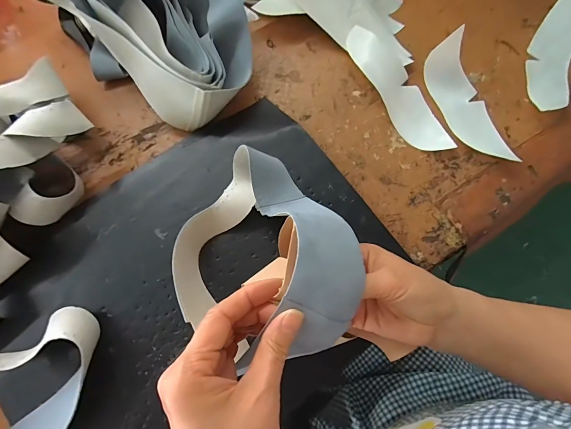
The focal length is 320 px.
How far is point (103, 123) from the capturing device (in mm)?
425

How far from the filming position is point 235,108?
0.430 m

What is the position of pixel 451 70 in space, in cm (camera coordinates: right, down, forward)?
(22.4, -19.3, 43.2)

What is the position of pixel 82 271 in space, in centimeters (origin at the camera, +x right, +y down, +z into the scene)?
(-21.9, 6.2, 35.6)

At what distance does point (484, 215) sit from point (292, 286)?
0.941 ft

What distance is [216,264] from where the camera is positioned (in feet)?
1.149

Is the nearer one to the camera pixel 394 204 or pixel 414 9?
pixel 394 204

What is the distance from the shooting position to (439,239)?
14.80 inches

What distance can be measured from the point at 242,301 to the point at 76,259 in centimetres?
25.0

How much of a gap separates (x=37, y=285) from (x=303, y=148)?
32.9 cm

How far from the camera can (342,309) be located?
0.748 ft

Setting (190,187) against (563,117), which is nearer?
(190,187)

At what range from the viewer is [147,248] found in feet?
1.177

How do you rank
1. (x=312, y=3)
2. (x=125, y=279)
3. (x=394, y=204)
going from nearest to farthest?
1. (x=125, y=279)
2. (x=394, y=204)
3. (x=312, y=3)

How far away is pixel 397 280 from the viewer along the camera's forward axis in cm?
25.1

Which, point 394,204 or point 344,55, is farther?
point 344,55

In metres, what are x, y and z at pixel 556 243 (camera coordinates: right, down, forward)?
(0.875, 0.095, 1.002)

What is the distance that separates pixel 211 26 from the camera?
0.397m

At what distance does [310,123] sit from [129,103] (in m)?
0.239

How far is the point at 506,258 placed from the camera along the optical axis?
1068 millimetres

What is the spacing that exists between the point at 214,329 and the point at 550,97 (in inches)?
19.98

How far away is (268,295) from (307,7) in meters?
0.404

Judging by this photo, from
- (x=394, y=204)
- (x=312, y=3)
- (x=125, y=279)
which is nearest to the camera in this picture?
(x=125, y=279)
